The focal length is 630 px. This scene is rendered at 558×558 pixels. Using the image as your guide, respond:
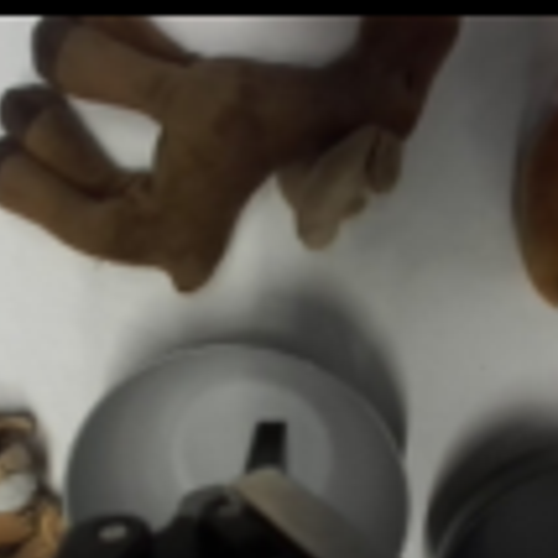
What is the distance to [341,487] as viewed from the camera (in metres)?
0.352

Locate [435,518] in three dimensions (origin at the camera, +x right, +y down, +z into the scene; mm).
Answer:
(94, 145, 361)

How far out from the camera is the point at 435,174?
12.89 inches

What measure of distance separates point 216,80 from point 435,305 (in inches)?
6.25

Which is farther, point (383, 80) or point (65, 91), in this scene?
point (65, 91)

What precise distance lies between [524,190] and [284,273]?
12.9 cm

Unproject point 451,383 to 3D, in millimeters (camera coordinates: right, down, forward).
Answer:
(97, 59, 345)

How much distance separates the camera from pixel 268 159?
288 millimetres

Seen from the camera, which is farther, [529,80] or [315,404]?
[315,404]

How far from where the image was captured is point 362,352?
348 mm

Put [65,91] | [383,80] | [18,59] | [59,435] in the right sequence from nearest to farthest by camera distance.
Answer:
1. [383,80]
2. [65,91]
3. [18,59]
4. [59,435]

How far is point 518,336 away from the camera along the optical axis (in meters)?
0.338

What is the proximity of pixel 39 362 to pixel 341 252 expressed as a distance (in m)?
0.183

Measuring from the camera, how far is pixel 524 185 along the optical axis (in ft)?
0.969

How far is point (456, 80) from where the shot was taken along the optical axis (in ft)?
1.046

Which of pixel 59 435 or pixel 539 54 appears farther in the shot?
pixel 59 435

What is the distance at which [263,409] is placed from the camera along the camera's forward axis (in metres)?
0.355

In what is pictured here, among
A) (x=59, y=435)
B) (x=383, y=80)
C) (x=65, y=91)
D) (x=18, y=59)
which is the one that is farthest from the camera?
(x=59, y=435)

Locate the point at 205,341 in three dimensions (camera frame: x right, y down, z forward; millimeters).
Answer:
(-40, 36, 356)

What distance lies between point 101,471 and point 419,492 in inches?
7.12

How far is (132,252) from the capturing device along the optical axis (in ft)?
1.004

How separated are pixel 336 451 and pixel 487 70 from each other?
0.711ft

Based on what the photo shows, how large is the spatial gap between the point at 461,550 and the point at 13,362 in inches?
10.97
